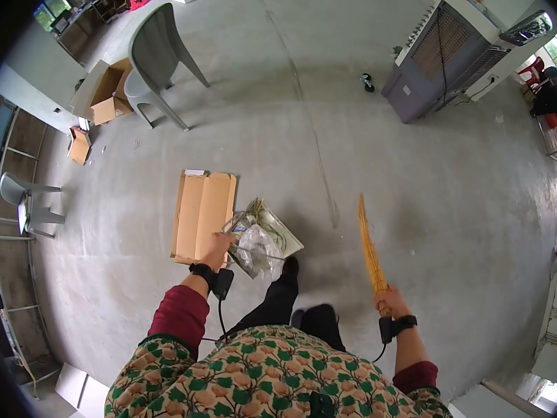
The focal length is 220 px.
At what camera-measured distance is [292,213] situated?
1.247m

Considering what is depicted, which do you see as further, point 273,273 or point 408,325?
point 273,273

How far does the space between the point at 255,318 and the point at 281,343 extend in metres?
0.377

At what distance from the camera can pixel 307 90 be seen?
131.6 centimetres

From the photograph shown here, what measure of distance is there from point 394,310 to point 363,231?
0.444 m

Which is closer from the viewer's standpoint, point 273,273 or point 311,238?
point 273,273

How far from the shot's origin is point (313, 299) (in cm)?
115.1

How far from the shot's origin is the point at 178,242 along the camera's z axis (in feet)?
4.072

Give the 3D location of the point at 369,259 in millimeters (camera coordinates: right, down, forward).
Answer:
(318, 180, 692)

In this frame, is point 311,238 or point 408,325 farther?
point 311,238

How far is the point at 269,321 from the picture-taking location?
2.005 ft

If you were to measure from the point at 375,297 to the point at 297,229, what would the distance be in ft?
2.401

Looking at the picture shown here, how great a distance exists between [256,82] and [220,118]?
0.371m

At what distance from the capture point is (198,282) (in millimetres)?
416

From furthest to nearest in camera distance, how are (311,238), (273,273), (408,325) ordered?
(311,238) → (273,273) → (408,325)

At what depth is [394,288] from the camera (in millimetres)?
511

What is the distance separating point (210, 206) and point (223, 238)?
0.772 metres

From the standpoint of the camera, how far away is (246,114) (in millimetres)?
1317

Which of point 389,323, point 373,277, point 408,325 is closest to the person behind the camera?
point 408,325

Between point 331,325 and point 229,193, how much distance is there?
3.000 ft

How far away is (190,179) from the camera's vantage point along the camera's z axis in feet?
4.144

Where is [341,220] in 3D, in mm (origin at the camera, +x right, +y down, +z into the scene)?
(364, 68, 1212)

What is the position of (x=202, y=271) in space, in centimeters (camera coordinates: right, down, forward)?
(-16.8, 13.5, 43.6)
